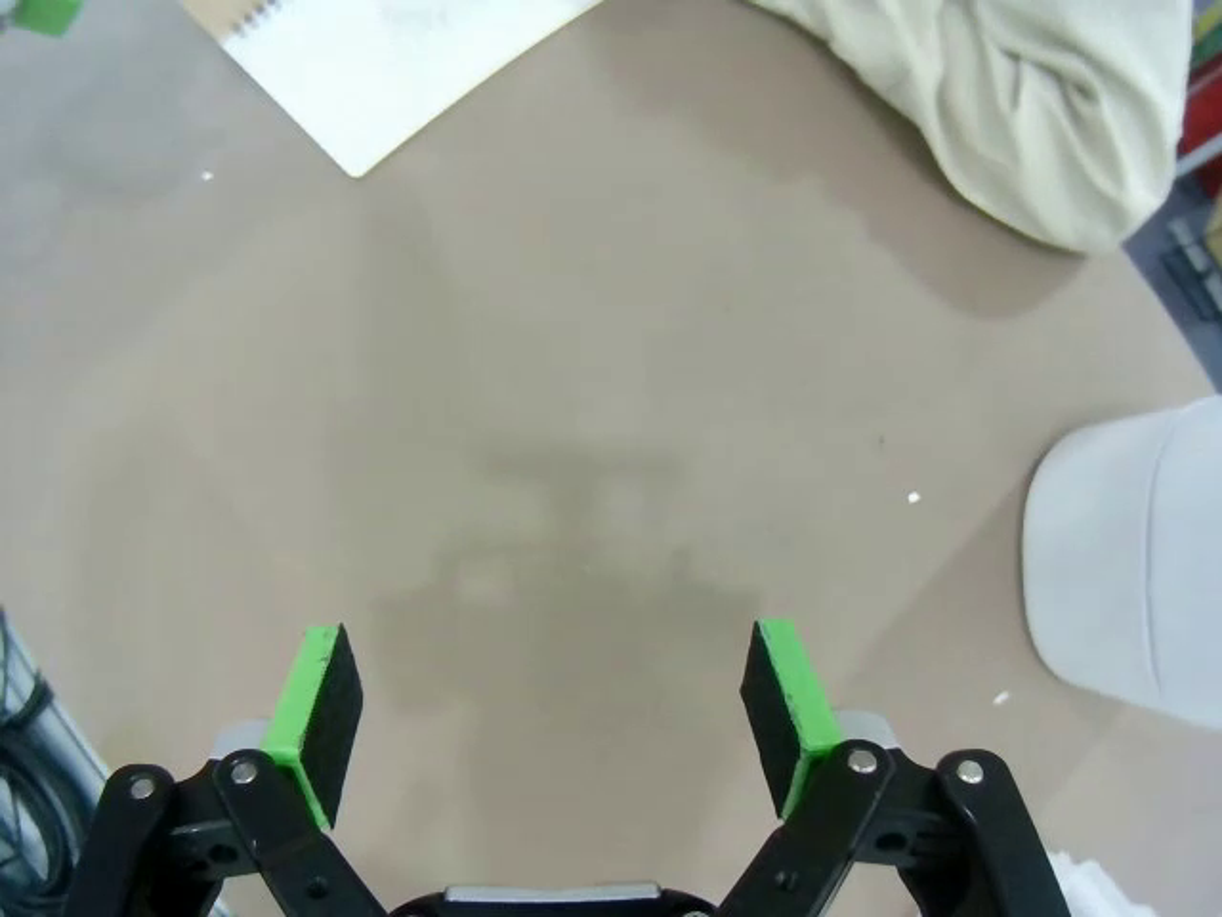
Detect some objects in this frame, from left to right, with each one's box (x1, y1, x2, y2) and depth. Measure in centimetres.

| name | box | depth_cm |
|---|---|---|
| spiral notebook | [183, 0, 600, 178] | 28.5 |
| white plastic container | [1022, 397, 1222, 728] | 21.8 |

